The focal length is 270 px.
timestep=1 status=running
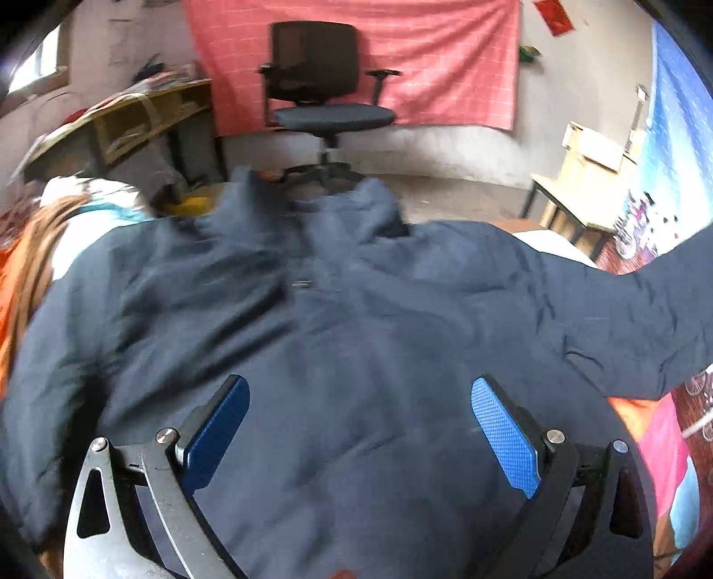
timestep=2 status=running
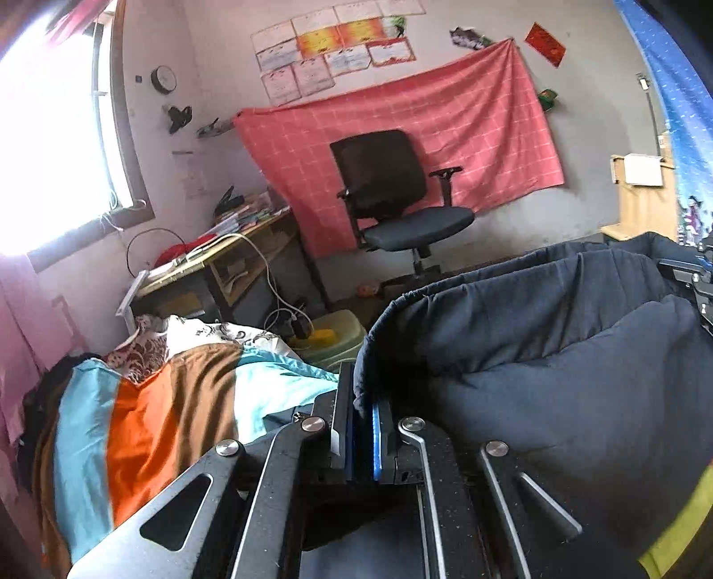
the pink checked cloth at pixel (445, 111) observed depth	127.9 centimetres
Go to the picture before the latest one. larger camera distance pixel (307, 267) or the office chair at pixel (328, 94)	The office chair at pixel (328, 94)
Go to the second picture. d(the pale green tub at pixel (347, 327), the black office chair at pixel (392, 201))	82.8 centimetres
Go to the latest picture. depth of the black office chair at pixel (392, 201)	138.2 centimetres
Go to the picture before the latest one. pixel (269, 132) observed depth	129.8 centimetres
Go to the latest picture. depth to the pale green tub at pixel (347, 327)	87.3 centimetres
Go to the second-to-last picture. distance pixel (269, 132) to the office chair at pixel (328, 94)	42.4 centimetres
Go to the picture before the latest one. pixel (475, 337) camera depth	17.5 centimetres
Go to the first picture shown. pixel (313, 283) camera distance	21.7 centimetres
